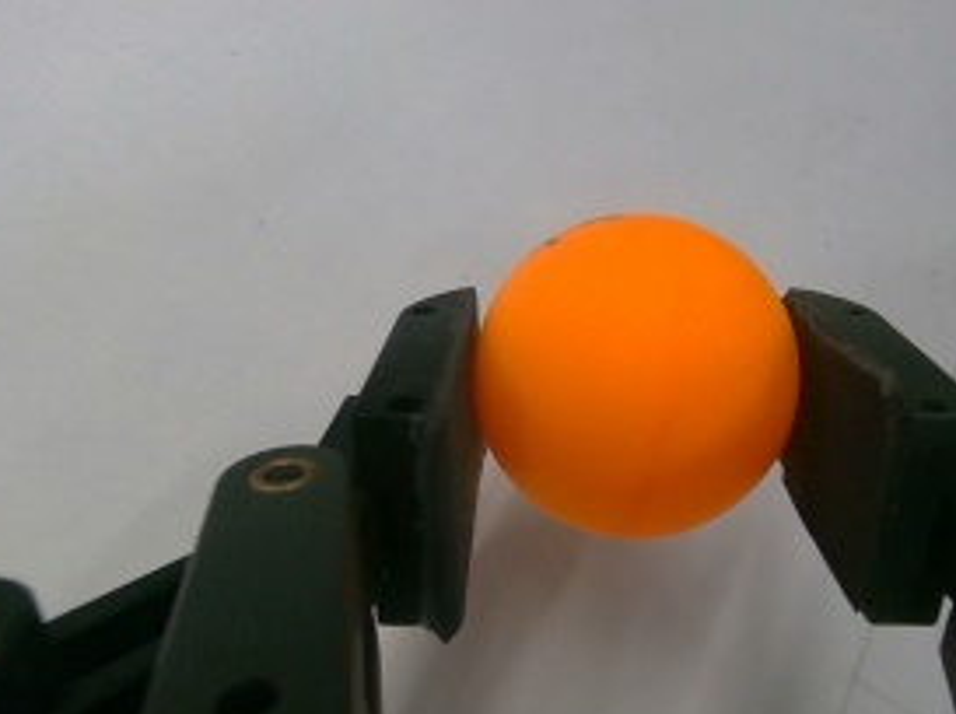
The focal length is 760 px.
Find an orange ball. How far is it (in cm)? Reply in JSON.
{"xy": [635, 365], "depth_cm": 8.7}
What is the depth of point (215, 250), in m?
0.143
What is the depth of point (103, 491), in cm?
11.9
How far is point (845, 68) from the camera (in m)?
0.207
